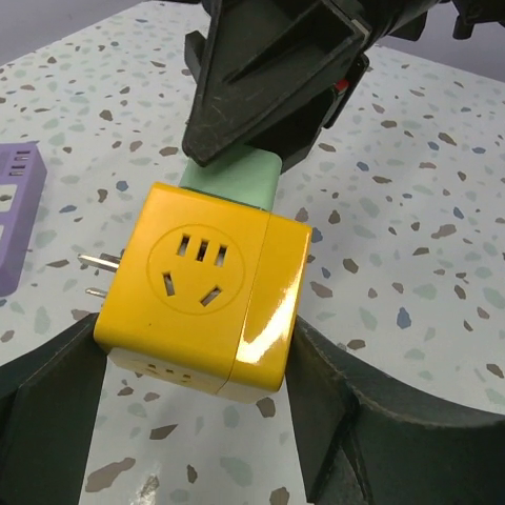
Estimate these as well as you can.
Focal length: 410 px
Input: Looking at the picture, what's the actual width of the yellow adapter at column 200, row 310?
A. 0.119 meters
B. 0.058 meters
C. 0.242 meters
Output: B. 0.058 meters
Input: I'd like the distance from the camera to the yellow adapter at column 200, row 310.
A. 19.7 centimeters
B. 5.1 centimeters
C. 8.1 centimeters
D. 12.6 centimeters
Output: D. 12.6 centimeters
